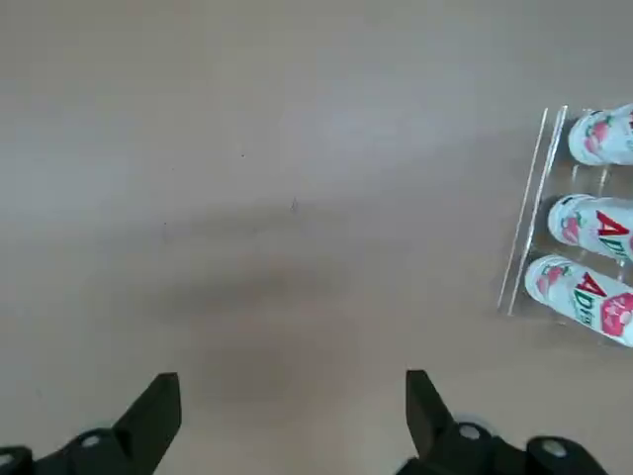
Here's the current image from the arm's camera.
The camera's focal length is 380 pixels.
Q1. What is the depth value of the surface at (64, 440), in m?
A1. 0.619 m

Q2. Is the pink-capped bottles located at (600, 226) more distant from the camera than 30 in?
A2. No

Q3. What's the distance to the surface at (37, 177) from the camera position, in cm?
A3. 54.0 cm

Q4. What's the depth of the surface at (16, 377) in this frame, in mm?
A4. 600 mm

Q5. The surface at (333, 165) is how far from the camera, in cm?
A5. 52.6 cm

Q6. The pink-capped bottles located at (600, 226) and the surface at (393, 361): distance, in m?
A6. 0.323 m

